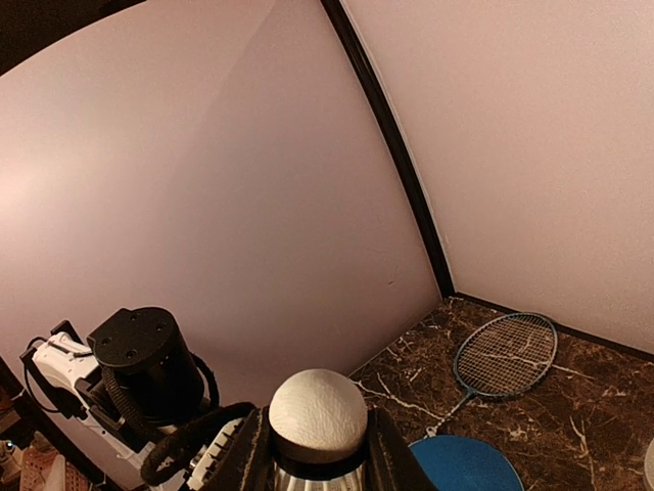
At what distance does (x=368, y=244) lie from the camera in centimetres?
81.6

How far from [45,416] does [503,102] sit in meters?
1.090

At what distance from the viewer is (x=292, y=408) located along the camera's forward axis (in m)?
0.081

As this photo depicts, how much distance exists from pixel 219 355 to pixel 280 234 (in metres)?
0.285

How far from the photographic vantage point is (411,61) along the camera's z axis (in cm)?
63.3

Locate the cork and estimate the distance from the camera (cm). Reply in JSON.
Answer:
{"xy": [318, 409], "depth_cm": 8.0}

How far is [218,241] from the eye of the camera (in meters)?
0.666

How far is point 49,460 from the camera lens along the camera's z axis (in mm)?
557

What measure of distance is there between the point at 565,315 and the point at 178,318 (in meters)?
0.788

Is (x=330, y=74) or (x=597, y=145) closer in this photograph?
(x=597, y=145)

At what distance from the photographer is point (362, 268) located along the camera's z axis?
817 mm

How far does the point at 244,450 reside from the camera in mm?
70

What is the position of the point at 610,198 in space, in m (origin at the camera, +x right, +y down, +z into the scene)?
(0.455, -0.073, 0.409)

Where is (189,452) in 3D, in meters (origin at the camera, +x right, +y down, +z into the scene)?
(-0.083, 0.133, 0.189)

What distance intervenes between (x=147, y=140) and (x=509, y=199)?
697 mm

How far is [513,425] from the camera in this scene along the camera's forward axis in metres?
0.462

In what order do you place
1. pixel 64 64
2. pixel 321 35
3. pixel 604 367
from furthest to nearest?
pixel 321 35, pixel 64 64, pixel 604 367

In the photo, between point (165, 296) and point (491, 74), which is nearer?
point (491, 74)
